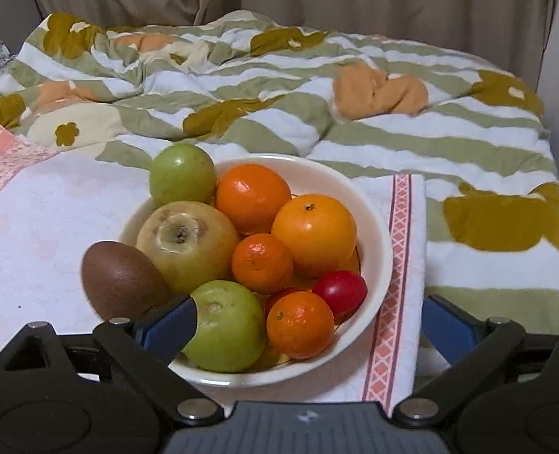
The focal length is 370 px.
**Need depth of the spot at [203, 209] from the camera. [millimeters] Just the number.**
239

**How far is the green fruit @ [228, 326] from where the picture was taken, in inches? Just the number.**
7.7

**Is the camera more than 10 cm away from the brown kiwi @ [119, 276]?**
Yes

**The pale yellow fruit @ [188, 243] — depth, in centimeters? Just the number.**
22.4

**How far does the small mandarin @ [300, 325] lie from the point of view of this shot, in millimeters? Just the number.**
190

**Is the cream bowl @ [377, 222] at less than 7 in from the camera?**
No

